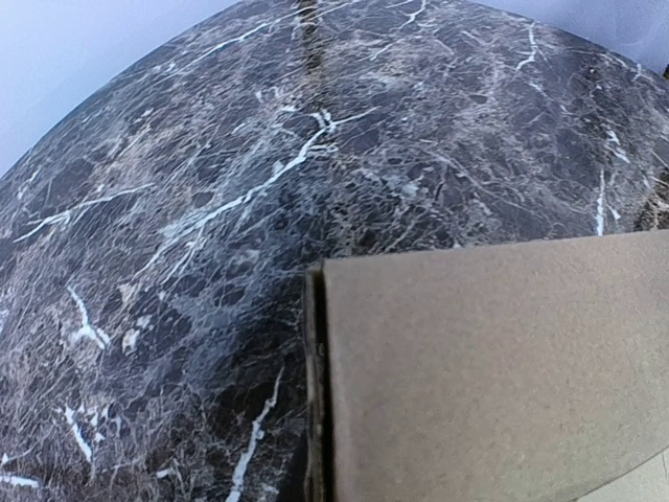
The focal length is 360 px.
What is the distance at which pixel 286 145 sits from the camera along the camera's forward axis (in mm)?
267

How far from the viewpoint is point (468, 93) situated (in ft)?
0.94

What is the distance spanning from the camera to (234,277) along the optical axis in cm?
20.8

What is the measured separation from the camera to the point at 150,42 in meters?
0.45

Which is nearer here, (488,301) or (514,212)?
(488,301)

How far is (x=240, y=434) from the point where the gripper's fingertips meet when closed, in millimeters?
87

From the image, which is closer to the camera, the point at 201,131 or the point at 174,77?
the point at 201,131

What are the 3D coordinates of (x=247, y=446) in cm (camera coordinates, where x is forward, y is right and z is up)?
(15.5, -3.8, -9.4)

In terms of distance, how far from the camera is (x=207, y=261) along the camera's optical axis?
0.711 ft

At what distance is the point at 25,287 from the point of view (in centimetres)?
22.6

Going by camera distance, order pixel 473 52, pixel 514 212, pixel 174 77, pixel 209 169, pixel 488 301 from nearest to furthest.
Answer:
pixel 488 301 → pixel 514 212 → pixel 209 169 → pixel 473 52 → pixel 174 77

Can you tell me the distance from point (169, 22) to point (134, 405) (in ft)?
1.85

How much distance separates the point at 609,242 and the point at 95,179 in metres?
0.36

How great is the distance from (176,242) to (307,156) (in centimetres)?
11.2

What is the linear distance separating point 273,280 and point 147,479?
134 millimetres

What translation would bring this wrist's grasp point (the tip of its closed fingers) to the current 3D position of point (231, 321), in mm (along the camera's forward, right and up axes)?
(101, -55, 16)

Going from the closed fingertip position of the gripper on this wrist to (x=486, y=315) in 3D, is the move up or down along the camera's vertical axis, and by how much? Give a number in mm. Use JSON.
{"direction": "up", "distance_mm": 43}

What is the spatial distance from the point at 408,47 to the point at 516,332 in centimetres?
37.7

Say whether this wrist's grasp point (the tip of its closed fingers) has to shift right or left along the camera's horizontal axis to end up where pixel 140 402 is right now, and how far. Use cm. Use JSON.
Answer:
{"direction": "left", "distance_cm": 10.6}

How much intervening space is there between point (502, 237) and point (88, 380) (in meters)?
0.27

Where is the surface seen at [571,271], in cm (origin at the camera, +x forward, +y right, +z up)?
(6.3, 5.2, -0.4)

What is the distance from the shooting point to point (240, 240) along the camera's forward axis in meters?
0.22

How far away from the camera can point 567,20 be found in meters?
0.38

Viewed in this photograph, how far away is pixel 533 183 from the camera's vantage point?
0.728ft

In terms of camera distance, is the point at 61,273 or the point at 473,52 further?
the point at 473,52

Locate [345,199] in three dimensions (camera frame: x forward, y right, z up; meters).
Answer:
(0.231, 0.013, 0.035)

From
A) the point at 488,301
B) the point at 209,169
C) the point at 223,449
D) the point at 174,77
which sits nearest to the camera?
the point at 488,301
